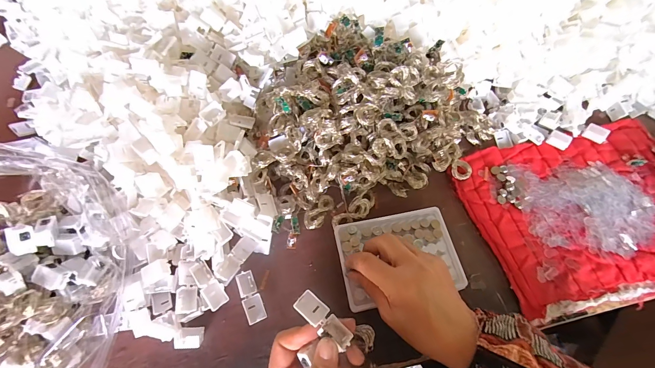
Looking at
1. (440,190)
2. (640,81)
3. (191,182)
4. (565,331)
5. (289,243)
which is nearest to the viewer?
(191,182)

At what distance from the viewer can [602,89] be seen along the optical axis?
1.447 ft

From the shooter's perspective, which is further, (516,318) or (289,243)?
(289,243)

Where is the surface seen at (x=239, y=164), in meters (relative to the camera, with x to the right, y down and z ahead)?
(-0.095, -0.021, 0.314)

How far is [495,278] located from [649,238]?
0.672 ft

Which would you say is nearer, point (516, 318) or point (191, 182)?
point (516, 318)

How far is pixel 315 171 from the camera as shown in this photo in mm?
367

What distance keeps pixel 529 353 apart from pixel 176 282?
0.34m

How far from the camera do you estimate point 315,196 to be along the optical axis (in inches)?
14.56

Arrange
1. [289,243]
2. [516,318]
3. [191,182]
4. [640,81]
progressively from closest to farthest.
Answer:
1. [516,318]
2. [191,182]
3. [289,243]
4. [640,81]

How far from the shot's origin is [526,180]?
1.269ft

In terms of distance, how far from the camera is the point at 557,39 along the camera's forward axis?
0.43m

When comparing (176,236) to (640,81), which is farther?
(640,81)

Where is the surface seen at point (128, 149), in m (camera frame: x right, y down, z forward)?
(-0.214, -0.037, 0.315)

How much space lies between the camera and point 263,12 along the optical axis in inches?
14.34

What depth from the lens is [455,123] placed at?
36.7 centimetres

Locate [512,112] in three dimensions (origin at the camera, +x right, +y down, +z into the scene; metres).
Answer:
(0.269, -0.104, 0.426)

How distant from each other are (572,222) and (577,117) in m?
0.16

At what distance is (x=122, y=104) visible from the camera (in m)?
0.32

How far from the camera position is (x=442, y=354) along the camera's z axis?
0.25m

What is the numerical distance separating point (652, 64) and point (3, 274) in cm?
84.8

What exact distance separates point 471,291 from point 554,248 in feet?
0.39

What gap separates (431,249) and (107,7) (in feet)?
1.64
